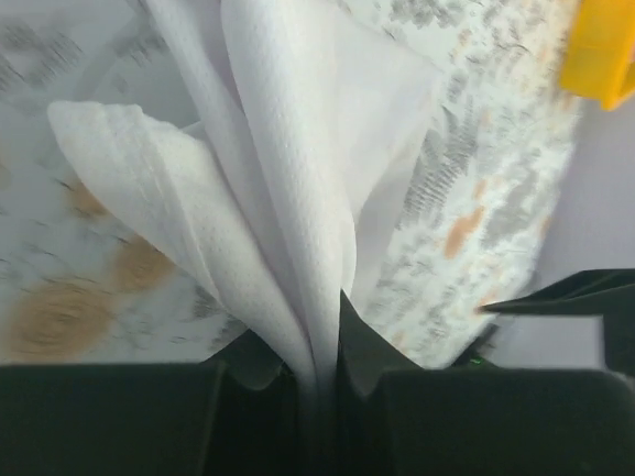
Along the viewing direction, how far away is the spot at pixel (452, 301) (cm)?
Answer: 51.2 centimeters or so.
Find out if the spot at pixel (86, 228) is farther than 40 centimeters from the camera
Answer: nope
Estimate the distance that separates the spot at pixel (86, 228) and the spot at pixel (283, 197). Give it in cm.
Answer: About 10.3 centimeters apart.
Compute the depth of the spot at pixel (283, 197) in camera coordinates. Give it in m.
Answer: Close to 0.094 meters.
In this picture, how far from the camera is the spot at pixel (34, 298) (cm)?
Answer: The camera is 15.6 centimeters from the spot at pixel (34, 298).
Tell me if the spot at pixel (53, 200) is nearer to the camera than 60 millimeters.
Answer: nope
